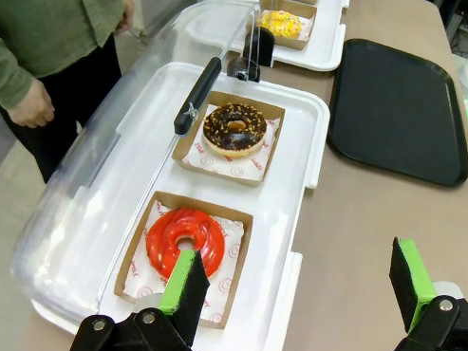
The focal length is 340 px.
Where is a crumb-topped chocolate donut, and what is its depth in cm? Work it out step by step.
Location: (234, 127)
Edges: (203, 130), (265, 130)
Apparent size = 265 - 203 = 62 px
True size: about 9.1 cm
Distance from the camera = focal length * true size / apparent size = 340 * 9.1 / 62 = 49.9 cm
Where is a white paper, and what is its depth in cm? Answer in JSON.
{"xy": [143, 281], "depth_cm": 36.5}
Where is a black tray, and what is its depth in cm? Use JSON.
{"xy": [395, 103], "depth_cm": 62.5}
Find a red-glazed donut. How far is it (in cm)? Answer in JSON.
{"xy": [179, 224], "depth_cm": 38.7}
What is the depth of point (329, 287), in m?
0.404
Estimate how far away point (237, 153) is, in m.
0.478
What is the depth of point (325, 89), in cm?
62.4
